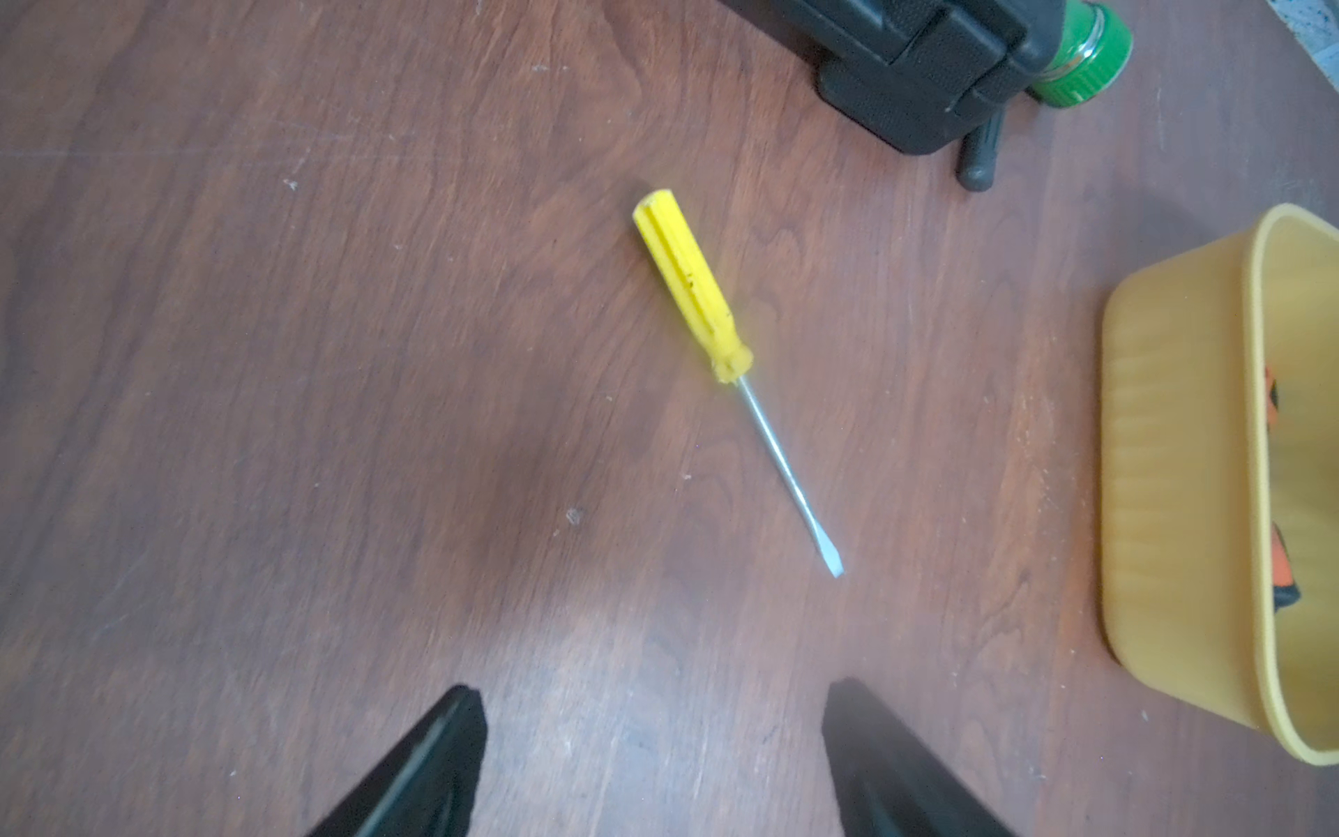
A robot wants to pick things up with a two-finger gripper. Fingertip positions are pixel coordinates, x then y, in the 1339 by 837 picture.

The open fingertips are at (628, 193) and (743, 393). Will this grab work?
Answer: Yes

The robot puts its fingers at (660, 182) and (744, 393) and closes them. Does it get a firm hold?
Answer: Yes

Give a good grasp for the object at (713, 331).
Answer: [[649, 320], [721, 274]]

